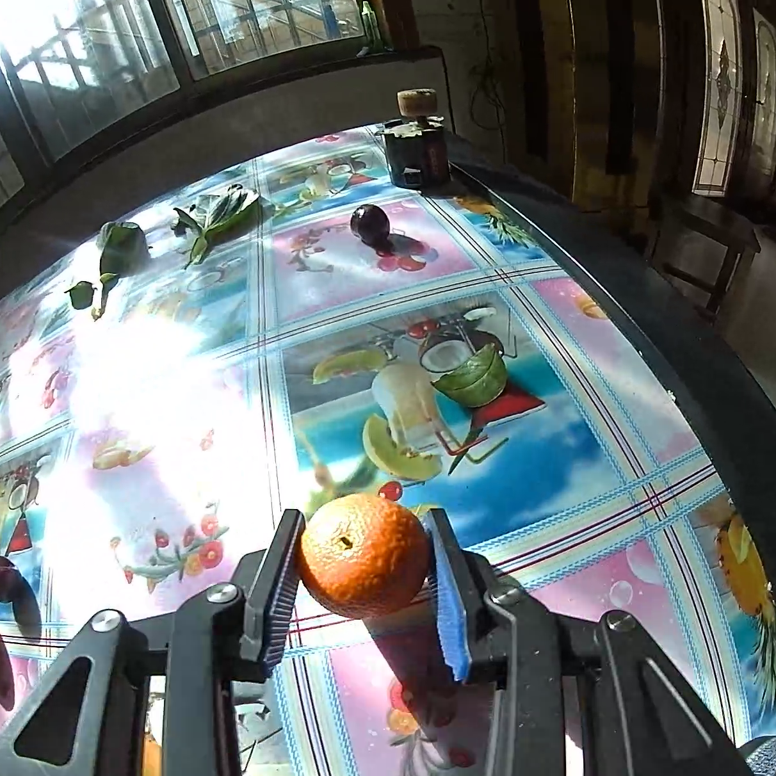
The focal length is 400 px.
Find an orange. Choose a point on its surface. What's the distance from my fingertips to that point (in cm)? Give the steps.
Where the fingertips would meet: pixel (364, 531), depth ~ 12.9 cm
Orange: pixel (363, 550), depth ~ 9.7 cm
Forward = object depth - fingertip depth = 9.7 - 12.9 = -3.2 cm
Right of the fingertips ~ 0.0 cm
Down from the fingertips ~ -0.4 cm
Straight-line distance = sqrt(forward**2 + right**2 + down**2) = sqrt((-3.2)**2 + 0.0**2 + (-0.4)**2) = 3.2 cm
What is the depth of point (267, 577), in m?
0.086
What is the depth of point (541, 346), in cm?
17.2
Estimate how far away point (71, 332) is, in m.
0.293
